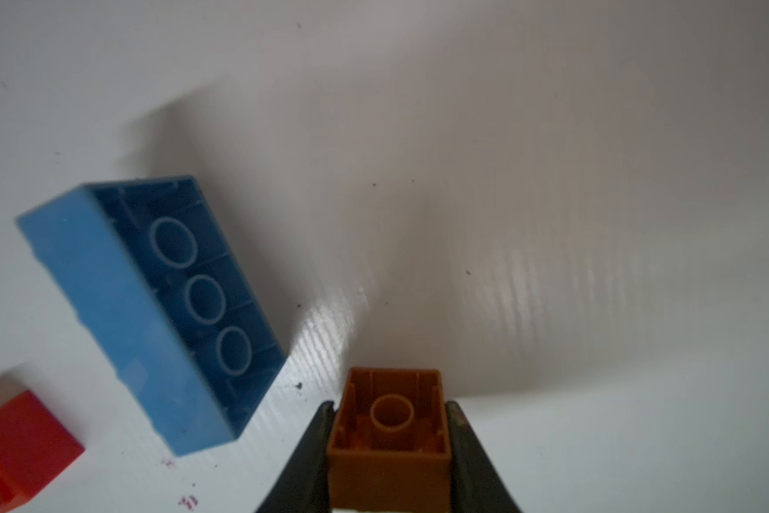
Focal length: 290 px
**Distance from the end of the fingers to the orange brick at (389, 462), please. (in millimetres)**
Approximately 24 mm.

